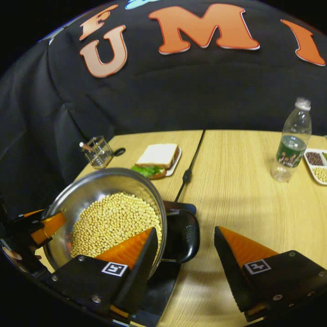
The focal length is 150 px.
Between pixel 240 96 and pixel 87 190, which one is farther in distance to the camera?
pixel 240 96

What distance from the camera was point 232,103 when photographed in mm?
420

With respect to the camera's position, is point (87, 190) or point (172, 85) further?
point (172, 85)

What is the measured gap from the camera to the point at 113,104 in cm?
57.4

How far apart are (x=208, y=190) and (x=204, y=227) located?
3.37 inches

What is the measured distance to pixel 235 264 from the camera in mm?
62

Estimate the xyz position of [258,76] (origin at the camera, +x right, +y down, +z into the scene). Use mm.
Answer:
(287, -321, 305)

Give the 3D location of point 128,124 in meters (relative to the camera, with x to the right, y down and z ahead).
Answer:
(-0.168, -0.204, 0.645)

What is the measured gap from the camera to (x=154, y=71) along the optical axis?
42.4 cm

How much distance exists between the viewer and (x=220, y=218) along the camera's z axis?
8.25 inches

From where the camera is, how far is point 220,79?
37.0 cm

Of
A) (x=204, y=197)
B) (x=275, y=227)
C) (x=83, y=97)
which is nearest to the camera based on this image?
(x=275, y=227)

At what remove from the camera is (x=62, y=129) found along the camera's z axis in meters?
0.728

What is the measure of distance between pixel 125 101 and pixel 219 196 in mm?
547

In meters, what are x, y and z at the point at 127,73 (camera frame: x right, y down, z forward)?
(-0.153, -0.385, 0.444)

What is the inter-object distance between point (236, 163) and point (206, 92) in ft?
1.000

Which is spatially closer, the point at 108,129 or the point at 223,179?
the point at 223,179

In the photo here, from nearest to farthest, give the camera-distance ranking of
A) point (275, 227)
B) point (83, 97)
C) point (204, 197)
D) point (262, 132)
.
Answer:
point (275, 227)
point (204, 197)
point (262, 132)
point (83, 97)

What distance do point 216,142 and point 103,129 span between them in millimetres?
583

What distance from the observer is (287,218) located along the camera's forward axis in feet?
0.515

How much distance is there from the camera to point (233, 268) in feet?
0.203

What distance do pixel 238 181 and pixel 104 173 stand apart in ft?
0.847

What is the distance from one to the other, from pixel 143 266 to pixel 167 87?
55.3 centimetres
